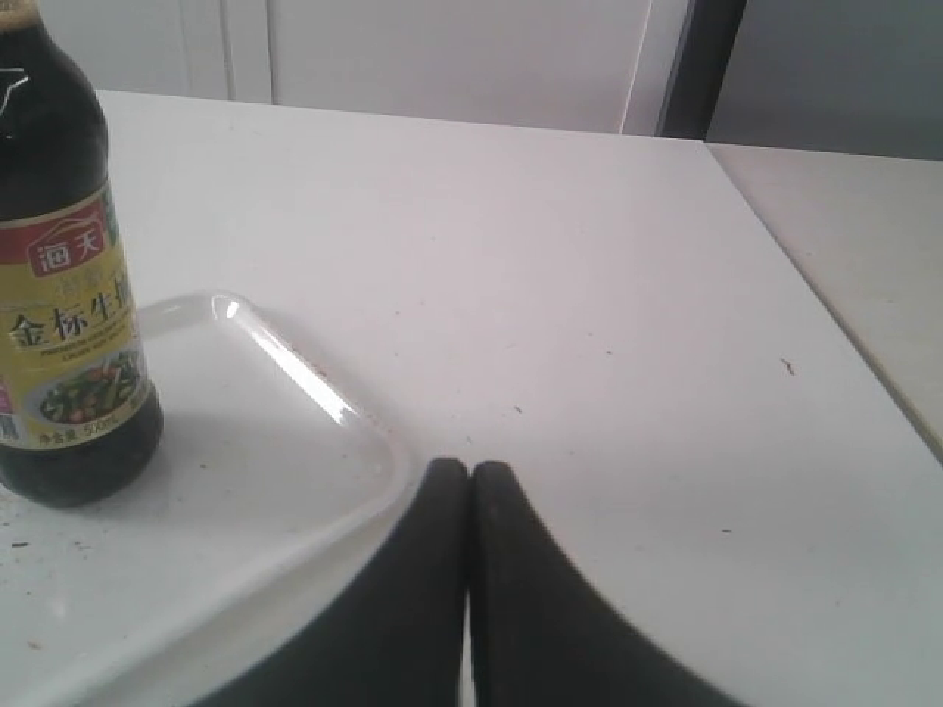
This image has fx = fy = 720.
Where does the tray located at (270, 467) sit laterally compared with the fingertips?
Left 88 mm
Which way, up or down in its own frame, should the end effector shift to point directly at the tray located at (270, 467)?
Down
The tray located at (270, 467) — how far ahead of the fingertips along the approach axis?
188 mm
